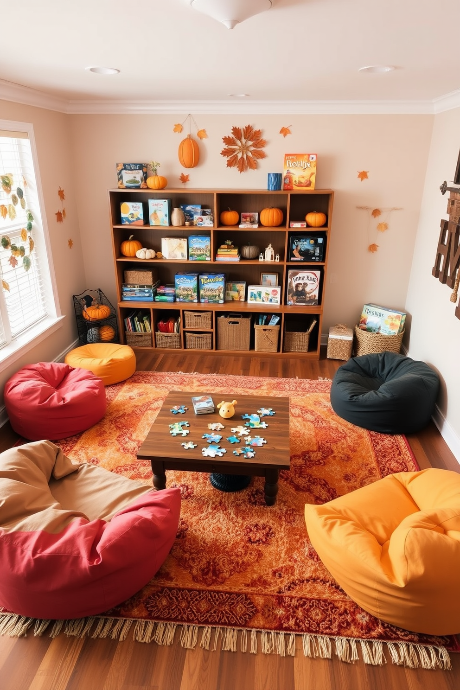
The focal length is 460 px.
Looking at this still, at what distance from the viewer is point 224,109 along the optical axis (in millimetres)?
4297

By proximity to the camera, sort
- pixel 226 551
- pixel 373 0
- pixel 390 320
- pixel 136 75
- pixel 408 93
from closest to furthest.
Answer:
pixel 373 0 → pixel 226 551 → pixel 136 75 → pixel 408 93 → pixel 390 320

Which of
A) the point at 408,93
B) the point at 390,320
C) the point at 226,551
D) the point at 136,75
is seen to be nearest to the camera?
the point at 226,551

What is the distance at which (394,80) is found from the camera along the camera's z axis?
3141mm

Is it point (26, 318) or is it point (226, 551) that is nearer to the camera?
point (226, 551)

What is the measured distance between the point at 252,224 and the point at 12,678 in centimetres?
384

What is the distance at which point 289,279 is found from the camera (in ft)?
15.1

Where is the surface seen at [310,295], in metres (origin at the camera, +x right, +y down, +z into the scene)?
(0.81, -0.50, 4.62)

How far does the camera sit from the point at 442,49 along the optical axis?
228cm

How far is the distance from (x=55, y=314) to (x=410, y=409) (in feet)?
10.8

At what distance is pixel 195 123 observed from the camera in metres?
4.39

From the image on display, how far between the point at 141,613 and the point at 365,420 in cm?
207

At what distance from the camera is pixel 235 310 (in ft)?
15.0

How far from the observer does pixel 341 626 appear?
2.05m

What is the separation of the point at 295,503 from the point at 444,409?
1.48 metres

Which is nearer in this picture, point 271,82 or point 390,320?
point 271,82

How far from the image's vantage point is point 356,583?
2.04m

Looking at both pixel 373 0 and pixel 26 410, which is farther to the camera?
pixel 26 410

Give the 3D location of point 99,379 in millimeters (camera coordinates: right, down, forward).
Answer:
(-1044, 275, 3637)

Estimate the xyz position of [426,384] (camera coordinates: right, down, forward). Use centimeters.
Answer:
(146, 29, 338)

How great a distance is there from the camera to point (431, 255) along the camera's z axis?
4.05 m

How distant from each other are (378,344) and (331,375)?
1.92 feet

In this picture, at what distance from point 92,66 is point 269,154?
2.06 m
